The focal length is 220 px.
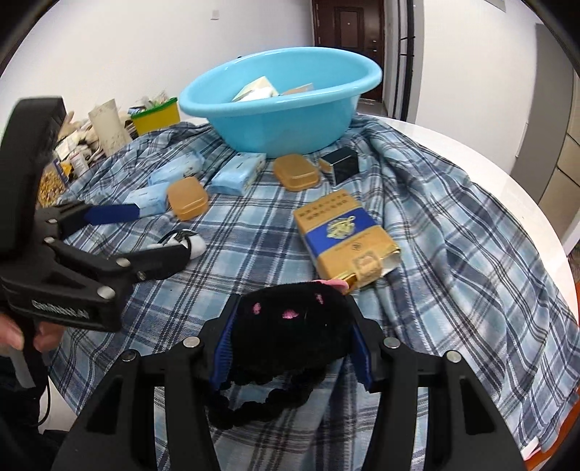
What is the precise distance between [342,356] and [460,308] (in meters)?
0.122

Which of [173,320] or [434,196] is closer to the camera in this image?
[173,320]

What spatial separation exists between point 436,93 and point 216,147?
1.497 meters

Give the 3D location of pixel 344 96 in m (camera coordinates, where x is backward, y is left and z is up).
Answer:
(-0.192, -0.059, 0.153)

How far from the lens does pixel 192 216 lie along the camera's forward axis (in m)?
0.231

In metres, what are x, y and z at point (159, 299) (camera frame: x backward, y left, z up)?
(-0.167, 0.113, -0.050)

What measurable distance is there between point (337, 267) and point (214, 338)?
0.092 meters

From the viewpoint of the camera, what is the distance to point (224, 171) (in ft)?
0.842

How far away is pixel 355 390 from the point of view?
10.5 cm

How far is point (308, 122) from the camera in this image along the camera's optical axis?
23.8 cm

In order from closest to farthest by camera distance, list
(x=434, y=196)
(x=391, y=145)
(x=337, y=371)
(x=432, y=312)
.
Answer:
(x=337, y=371)
(x=432, y=312)
(x=434, y=196)
(x=391, y=145)

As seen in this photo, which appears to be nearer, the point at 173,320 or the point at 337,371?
the point at 337,371

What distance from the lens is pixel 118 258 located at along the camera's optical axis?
9.1 centimetres

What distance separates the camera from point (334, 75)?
321 millimetres

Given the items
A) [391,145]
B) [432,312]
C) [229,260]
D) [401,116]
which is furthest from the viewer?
[401,116]

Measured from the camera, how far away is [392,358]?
6.5cm

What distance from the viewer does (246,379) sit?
0.098 meters

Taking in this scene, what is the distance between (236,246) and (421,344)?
0.573ft

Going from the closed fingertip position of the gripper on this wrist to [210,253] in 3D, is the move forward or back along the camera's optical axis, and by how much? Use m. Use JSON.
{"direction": "forward", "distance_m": 0.069}

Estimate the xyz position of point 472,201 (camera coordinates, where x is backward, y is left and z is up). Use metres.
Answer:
(-0.206, -0.230, 0.051)

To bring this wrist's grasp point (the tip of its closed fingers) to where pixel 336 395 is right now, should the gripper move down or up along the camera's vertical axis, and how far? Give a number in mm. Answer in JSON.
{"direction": "down", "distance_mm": 51}

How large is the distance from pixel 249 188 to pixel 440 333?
9.78 inches

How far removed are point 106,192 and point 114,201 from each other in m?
0.044

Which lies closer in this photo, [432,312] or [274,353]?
[274,353]

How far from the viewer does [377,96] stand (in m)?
3.159

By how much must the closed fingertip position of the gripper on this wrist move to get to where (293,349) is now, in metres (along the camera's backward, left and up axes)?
(0.045, -0.001, -0.008)

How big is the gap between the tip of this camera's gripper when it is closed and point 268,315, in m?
0.038
